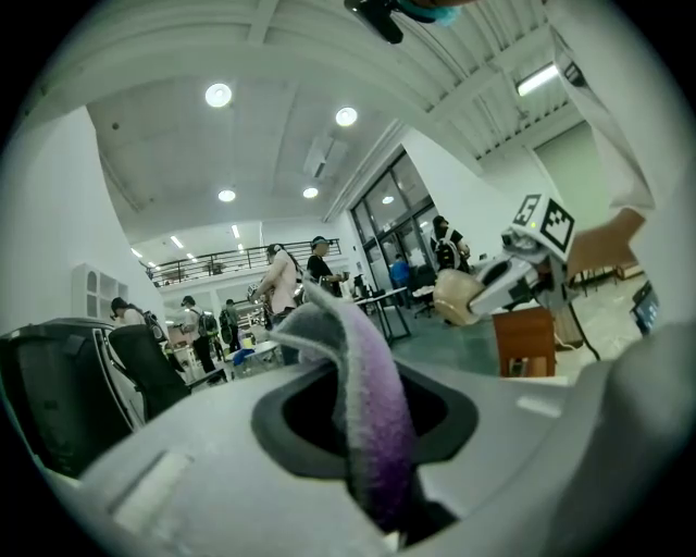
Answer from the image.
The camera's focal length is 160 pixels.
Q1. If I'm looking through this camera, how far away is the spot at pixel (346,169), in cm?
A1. About 518.1 centimetres.

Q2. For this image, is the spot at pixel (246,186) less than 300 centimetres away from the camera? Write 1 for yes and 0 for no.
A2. 0

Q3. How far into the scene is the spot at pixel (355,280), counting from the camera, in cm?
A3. About 600.7 centimetres.

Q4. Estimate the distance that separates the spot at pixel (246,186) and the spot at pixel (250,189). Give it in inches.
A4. About 9.0 inches.

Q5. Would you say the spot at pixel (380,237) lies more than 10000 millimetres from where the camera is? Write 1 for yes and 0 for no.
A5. 0

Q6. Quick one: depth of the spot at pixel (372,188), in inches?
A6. About 213.6 inches.

